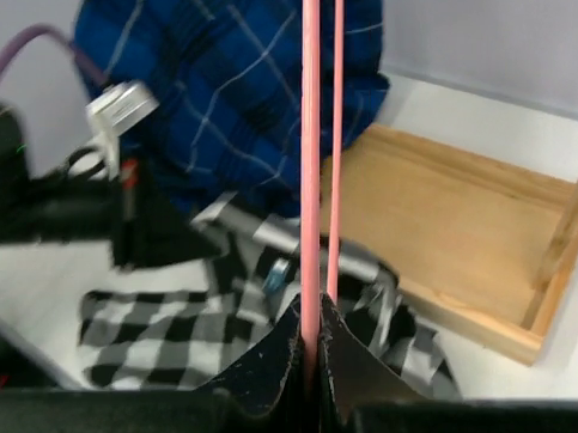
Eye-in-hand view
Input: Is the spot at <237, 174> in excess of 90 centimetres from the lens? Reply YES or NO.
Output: NO.
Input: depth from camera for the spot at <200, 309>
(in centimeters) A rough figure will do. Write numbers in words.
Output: Sixty-three centimetres.
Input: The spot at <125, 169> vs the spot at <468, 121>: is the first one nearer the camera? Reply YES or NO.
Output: YES.
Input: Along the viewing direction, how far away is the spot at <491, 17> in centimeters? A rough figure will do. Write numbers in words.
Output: Seventy centimetres.
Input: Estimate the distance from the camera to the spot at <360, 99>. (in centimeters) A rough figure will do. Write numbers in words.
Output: Seventy-one centimetres.
